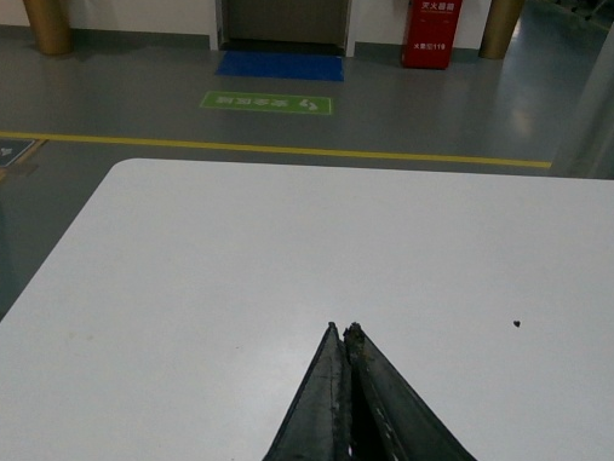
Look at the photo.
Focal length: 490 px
closer one? the white table near (x=208, y=309) / pixel (x=477, y=257)
The white table near (x=208, y=309)
Give me the depth of pixel (x=516, y=326). Answer in inches.
Approximately 16.9 in
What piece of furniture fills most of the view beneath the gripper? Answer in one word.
Table
Estimate depth: pixel (x=332, y=234). Answer in inches.
Approximately 21.1 in
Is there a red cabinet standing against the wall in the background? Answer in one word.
Yes
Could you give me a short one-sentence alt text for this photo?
A dark gripper points over a nearly bare white tabletop, with a grey floor, a yellow line and a doorway beyond.
